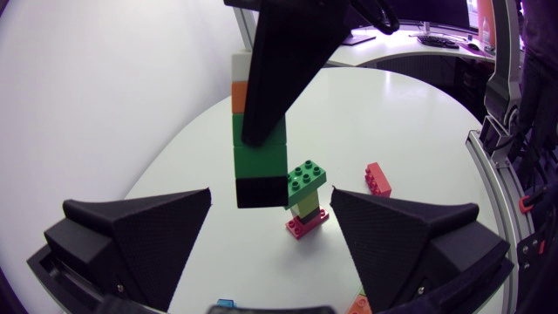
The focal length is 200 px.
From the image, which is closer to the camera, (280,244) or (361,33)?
(280,244)

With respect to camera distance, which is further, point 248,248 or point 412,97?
point 412,97

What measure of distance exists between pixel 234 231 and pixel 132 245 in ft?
0.952

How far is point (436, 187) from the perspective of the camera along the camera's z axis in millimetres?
247

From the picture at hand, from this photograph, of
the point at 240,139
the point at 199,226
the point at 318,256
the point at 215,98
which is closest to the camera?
the point at 199,226

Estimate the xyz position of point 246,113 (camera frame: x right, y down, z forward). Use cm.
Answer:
(-1.3, -1.5, 10.6)

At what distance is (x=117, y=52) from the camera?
17.00 inches

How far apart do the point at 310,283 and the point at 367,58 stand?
925 mm

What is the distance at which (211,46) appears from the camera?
0.853 metres

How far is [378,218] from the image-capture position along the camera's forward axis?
65mm

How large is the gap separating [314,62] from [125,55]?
0.651 m

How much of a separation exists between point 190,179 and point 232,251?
230mm

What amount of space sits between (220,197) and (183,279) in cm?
18.0

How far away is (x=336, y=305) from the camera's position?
6.79 inches

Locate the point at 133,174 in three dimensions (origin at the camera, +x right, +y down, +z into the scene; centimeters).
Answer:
(-43.0, 10.1, 51.5)

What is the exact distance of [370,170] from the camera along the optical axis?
11.55 inches

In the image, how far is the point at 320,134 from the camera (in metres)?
0.451

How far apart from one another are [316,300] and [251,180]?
0.669 feet

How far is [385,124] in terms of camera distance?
1.359ft

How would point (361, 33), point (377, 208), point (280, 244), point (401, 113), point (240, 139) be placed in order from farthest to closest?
1. point (361, 33)
2. point (401, 113)
3. point (280, 244)
4. point (240, 139)
5. point (377, 208)

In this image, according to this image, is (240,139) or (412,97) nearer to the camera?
(240,139)

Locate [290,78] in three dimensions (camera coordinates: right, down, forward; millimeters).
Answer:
(11, -34, 102)

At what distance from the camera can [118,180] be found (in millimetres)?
456
